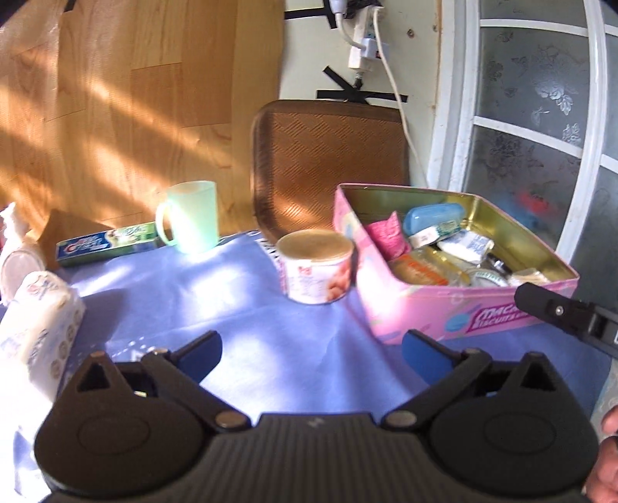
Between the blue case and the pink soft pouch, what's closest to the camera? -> pink soft pouch
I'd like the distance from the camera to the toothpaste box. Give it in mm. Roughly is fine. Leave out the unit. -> 378
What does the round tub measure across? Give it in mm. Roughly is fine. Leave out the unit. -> 77
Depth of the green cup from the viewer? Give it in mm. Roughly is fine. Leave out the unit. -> 395
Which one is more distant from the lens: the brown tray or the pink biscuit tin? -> brown tray
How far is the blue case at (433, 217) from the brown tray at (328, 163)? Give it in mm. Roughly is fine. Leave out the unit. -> 226
